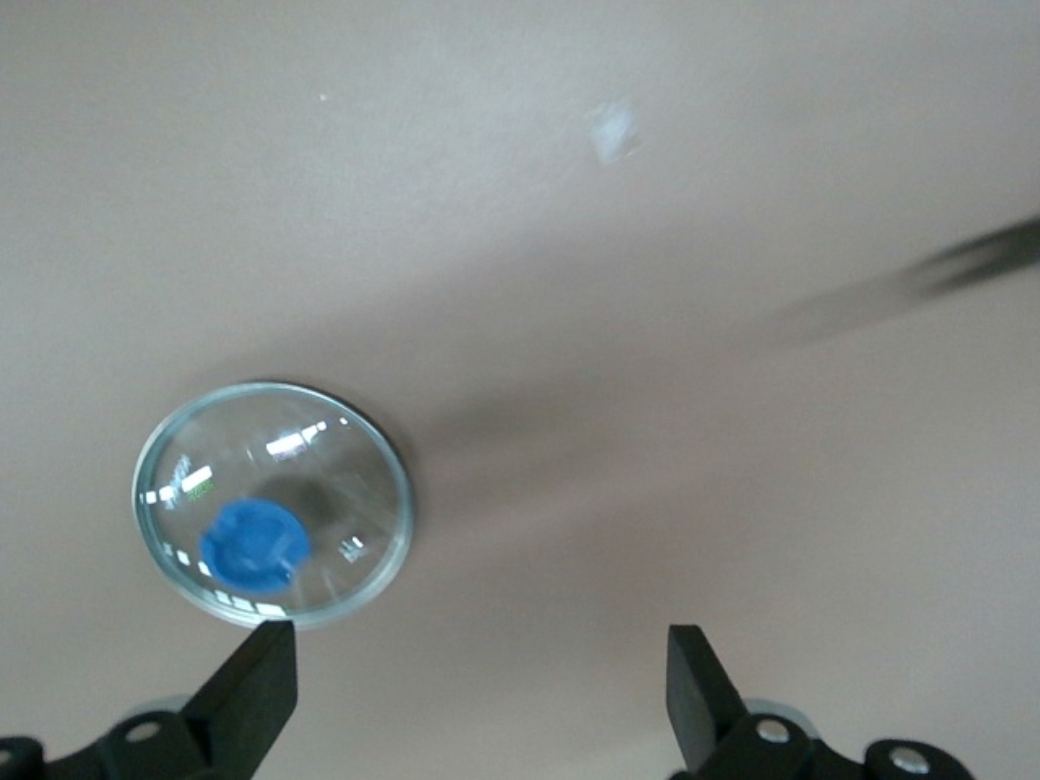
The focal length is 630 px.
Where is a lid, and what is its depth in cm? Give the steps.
Pixel: (277, 511)
Edges: (134, 504), (413, 504)
Span in pixels = 413 - 134 = 279 px
True span ≈ 18.0 cm
Depth = focal length * true span / span in pixels = 630 * 18.0 / 279 = 40.6 cm
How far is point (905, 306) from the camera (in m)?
0.414
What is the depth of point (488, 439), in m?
0.416
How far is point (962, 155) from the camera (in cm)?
38.8
